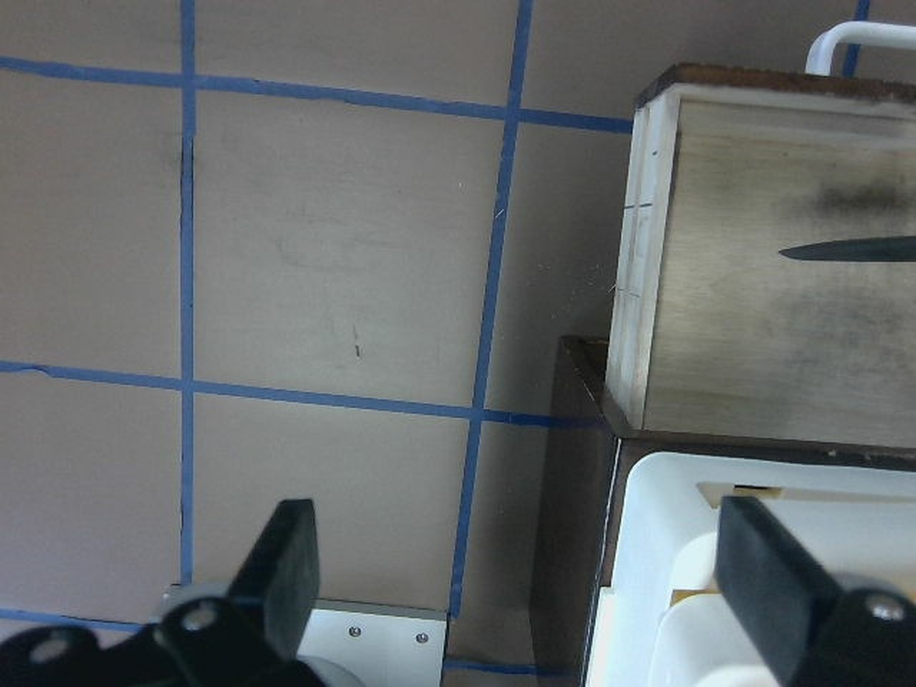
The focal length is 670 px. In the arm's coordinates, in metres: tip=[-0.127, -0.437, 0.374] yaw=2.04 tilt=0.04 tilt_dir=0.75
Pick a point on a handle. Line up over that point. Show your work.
Handle: pixel (876, 35)
Spot straight below the gripper: (489, 275)
Offset right in the picture ≈ 0.198 m
Offset up in the picture ≈ 0.143 m
Picture right, in the arm's axes = (cos(yaw), sin(yaw)) = (cos(2.04), sin(2.04)) = (-0.452, 0.892)
Picture up, in the arm's axes = (-sin(yaw), cos(yaw)) = (-0.892, -0.452)
Move = offset right × picture right + offset up × picture up = 0.198 × (-0.452, 0.892) + 0.143 × (-0.892, -0.452) = (-0.217, 0.112) m
Target = tip + move = (-0.127, -0.437) + (-0.217, 0.112) = (-0.344, -0.325) m
Distance to move = √((-0.217)² + 0.112²) = 0.244 m
Already lined up (within 0.02 m)? 0.244 ≥ 0.02, so no
